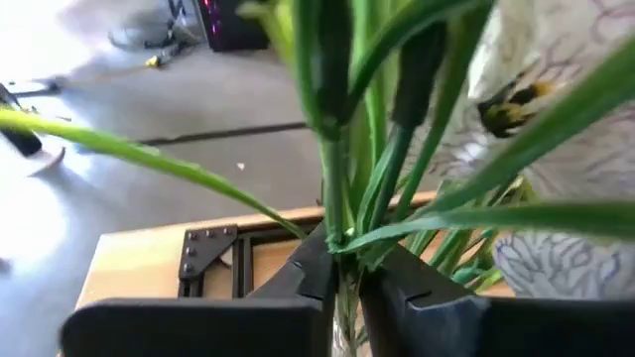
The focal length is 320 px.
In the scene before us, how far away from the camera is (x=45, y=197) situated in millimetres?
1594

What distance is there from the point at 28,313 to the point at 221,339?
1666 millimetres

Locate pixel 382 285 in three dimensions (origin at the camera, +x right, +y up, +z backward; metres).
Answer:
(0.014, -0.023, -0.072)

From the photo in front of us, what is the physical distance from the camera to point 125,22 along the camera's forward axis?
283.5 cm

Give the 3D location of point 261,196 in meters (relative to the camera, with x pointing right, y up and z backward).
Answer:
(-0.281, -0.076, -1.559)

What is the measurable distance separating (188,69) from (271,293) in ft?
8.77

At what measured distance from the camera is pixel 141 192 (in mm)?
1597

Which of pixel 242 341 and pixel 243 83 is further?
pixel 243 83

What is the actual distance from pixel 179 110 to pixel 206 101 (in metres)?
0.18

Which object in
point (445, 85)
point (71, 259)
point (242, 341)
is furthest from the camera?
point (71, 259)

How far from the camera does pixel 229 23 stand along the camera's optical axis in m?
2.44

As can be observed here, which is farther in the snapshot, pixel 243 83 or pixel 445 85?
pixel 243 83

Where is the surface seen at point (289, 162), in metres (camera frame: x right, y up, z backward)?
(-0.162, 0.101, -1.715)

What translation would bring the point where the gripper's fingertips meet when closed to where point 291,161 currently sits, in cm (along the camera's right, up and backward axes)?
(-16.2, 12.6, -161.0)

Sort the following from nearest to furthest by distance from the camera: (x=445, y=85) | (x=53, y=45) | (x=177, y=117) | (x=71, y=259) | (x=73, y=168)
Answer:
(x=445, y=85)
(x=71, y=259)
(x=73, y=168)
(x=177, y=117)
(x=53, y=45)

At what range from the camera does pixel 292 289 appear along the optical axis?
0.203 feet

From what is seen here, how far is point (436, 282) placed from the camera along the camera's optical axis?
0.07 metres

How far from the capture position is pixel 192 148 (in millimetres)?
1813

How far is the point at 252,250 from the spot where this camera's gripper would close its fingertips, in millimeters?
283

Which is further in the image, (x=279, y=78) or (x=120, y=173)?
(x=279, y=78)

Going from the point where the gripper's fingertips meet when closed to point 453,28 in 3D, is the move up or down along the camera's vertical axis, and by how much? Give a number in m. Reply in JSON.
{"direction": "up", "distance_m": 0.051}

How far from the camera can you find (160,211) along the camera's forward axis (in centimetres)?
151.5

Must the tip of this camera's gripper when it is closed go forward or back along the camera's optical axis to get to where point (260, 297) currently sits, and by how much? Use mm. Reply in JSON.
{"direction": "back", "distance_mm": 51}

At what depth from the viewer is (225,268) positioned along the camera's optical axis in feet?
1.15

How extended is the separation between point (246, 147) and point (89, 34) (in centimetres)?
223.9

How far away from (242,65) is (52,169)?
4.506ft

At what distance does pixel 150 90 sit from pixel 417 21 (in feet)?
8.34
